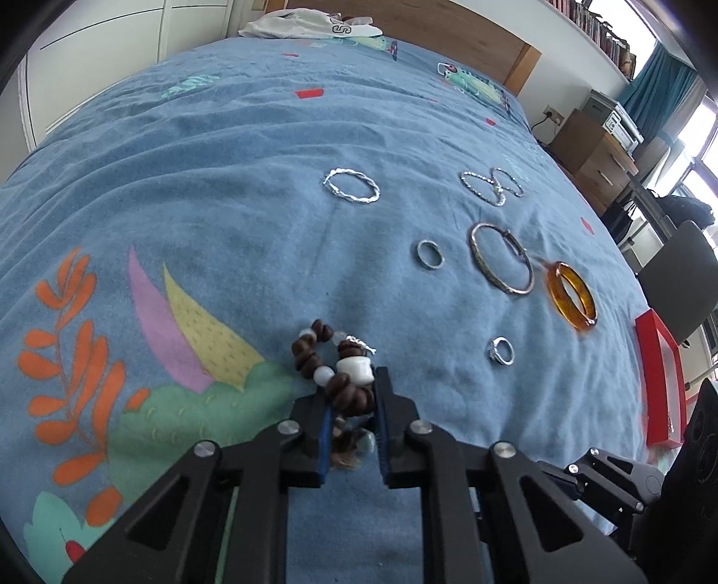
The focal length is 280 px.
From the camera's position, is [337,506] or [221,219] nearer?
[337,506]

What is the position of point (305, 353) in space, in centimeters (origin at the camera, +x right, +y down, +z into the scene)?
(-2.0, 2.1, 10.9)

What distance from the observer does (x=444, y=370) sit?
5.36 inches

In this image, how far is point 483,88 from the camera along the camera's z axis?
855 millimetres

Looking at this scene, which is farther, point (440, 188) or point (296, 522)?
point (440, 188)

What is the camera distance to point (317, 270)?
0.140 m

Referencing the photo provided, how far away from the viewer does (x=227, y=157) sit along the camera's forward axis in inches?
6.44

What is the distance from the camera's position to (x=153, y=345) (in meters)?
0.099

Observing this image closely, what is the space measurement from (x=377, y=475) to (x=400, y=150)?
26.0 cm

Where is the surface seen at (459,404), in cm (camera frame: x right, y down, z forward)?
(5.4, 5.3, 12.9)

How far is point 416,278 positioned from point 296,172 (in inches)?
4.27

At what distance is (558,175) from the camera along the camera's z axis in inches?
21.49

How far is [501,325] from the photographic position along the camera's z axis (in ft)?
0.537

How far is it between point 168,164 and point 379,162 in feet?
0.554

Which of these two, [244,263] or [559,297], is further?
[559,297]

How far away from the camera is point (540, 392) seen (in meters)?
0.146

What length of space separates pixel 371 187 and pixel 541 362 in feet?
0.576

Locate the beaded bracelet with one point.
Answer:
[334, 364]
